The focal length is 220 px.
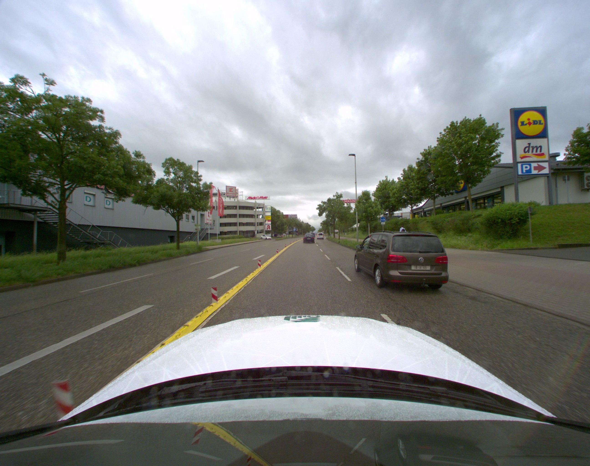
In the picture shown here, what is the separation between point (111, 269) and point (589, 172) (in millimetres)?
37085

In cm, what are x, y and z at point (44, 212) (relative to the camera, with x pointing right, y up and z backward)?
(-2496, 188, -2160)

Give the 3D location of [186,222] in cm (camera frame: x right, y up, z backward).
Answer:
(-2472, 198, -4870)

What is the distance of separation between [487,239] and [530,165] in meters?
9.01

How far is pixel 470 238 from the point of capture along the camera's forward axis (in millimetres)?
17239

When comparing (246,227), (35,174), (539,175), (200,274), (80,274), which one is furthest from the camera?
(246,227)

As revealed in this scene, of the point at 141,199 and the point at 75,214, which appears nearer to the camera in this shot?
the point at 141,199

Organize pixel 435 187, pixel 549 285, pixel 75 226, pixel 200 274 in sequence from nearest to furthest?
pixel 549 285 → pixel 200 274 → pixel 75 226 → pixel 435 187

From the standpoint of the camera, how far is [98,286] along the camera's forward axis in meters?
7.30

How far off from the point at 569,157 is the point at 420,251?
2526 centimetres

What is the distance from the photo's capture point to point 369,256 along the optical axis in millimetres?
7104

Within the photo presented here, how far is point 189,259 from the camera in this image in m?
15.1

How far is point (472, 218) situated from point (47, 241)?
132 ft

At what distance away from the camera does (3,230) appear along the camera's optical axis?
19.1 m

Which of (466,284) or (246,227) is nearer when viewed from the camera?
(466,284)

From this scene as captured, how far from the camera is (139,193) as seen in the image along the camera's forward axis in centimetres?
1285

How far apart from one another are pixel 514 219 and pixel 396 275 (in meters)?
14.8

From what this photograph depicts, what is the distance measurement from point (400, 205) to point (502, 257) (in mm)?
29828

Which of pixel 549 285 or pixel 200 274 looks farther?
pixel 200 274

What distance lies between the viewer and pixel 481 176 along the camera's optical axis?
24613mm

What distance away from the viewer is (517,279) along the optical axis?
6732 millimetres

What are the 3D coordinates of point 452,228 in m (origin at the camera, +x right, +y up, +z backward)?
(14.69, 0.35, -21.15)

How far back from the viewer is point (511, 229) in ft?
48.5
